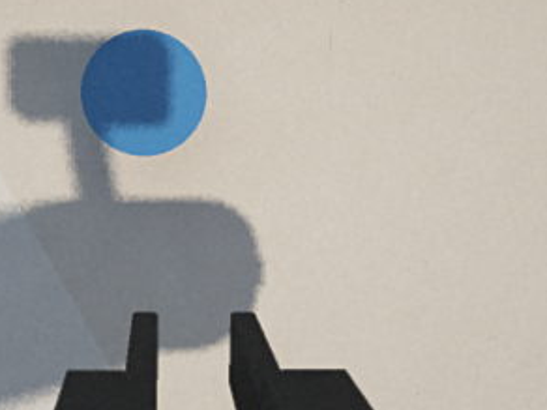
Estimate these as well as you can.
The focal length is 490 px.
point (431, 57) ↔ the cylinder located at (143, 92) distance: 127 mm
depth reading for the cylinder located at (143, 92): 167 mm
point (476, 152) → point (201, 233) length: 127 mm
